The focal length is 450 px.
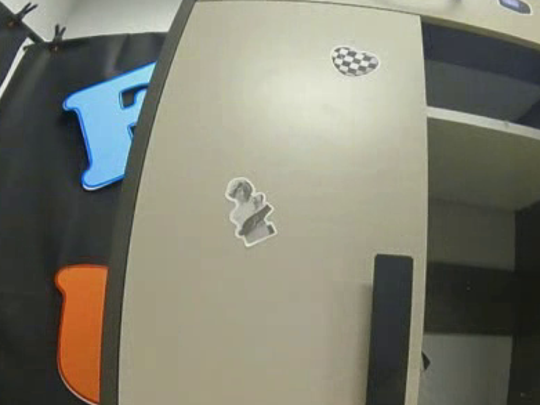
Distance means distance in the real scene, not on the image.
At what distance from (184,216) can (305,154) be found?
0.115m

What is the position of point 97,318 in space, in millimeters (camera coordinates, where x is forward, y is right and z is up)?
(714, -310, -212)

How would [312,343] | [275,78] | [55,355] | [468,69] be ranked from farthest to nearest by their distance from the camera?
[55,355]
[468,69]
[275,78]
[312,343]

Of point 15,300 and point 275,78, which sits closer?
point 275,78

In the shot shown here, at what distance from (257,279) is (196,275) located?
48 mm

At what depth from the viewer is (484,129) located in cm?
41.4

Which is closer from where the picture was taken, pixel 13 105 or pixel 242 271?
pixel 242 271

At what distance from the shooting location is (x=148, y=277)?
0.337 metres

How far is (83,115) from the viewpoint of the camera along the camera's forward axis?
0.875 metres

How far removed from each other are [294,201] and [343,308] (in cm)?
10.5

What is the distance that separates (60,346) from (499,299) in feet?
2.456

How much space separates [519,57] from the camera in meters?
0.473

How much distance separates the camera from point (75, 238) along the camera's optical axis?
0.773 meters

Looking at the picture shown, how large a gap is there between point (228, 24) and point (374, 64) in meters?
0.157

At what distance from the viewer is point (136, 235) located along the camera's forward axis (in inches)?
13.70

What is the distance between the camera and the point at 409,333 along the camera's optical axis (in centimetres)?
31.2

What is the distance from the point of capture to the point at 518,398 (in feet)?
1.688

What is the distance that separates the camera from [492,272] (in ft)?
2.019

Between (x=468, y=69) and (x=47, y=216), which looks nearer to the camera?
(x=468, y=69)

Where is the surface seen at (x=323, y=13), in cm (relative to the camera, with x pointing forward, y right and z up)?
(44.1, 4.8, 23.9)

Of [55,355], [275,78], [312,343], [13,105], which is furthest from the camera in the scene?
[13,105]

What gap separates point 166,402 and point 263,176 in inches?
8.65

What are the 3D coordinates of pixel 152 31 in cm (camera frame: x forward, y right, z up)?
(100.0, -29.4, 49.7)
